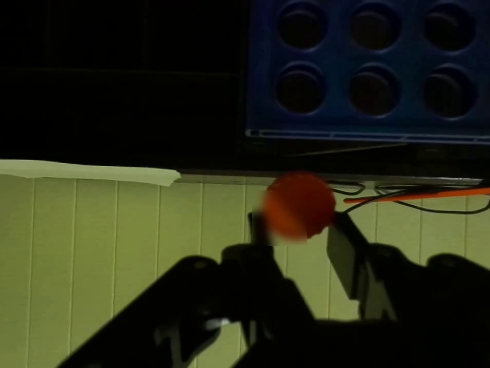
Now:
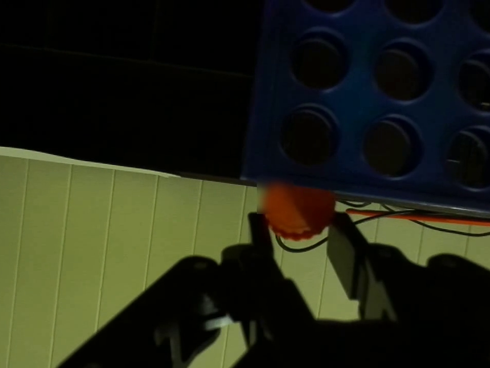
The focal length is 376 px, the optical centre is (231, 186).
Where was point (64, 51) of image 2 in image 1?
[63, 68]
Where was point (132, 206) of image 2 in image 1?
[137, 218]
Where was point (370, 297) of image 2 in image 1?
on the gripper
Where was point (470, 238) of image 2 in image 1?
[468, 217]
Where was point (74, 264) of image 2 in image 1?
[84, 280]
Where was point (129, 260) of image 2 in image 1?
[138, 271]
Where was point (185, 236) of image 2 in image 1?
[190, 242]
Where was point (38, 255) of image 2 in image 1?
[49, 274]
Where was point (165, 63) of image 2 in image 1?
[157, 71]
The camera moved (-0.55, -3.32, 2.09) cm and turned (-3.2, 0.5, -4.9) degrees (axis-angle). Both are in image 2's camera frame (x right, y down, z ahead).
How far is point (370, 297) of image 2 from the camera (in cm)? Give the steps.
Same point in image 1: it moves with the camera, so can't triangulate
Depth: about 12.4 cm
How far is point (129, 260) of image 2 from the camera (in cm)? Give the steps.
Same point in image 1: (138, 271)
Lens distortion: small
With the camera's turn undone = (138, 271) rotated by (3.2, -0.5, 4.9) degrees = (130, 241)
Disparity in y = 241 - 260 = -19 px
Pixels from centre = 241 - 186 = 55 px
Depth = (focal length * move down - pixels from centre * move ahead) / disparity = (376 * (-3.32) - 55 * 2.09) / (-19) = (-1248.32 - 114.95) / (-19) = -1363.27 / (-19) = 71.8 cm
